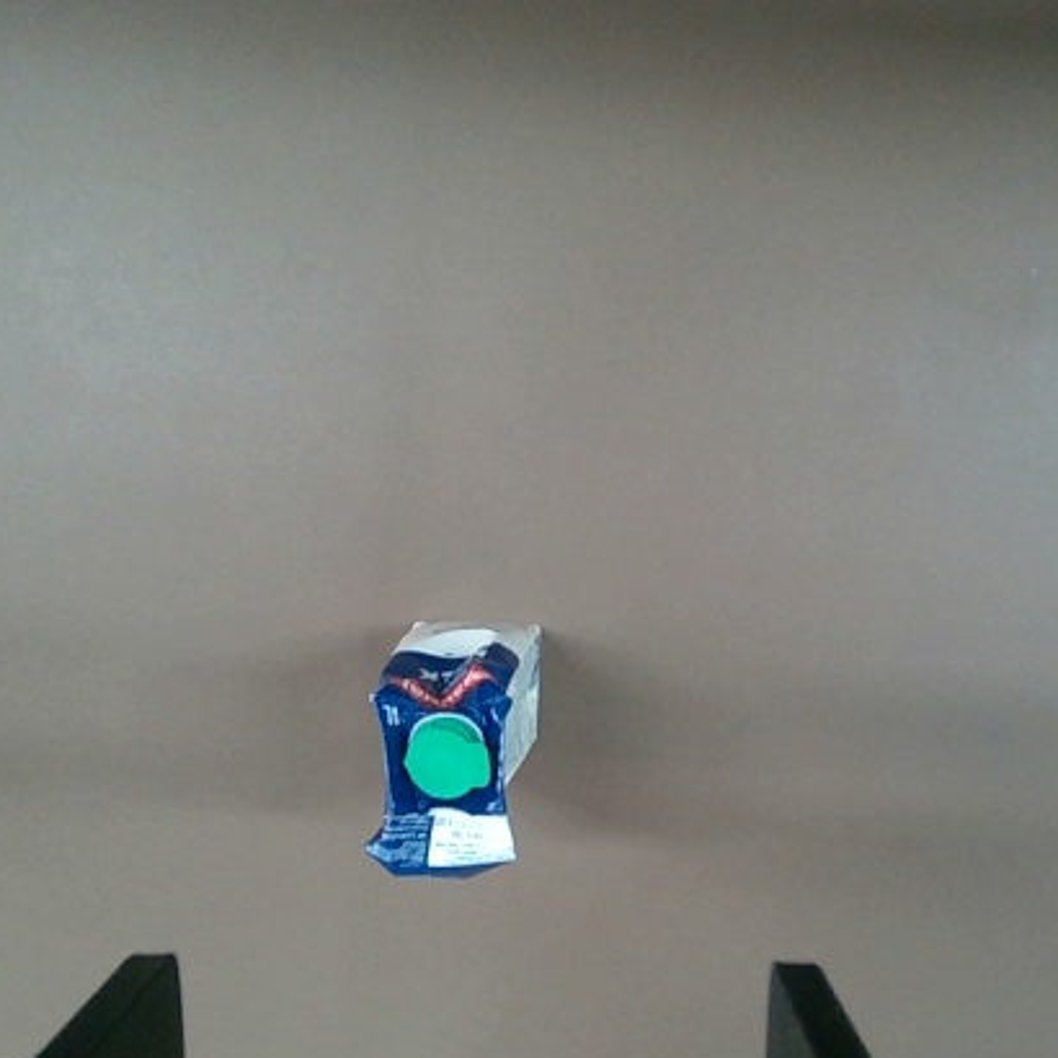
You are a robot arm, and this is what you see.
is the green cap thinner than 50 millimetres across Yes
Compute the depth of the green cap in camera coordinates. Approximately 409 millimetres
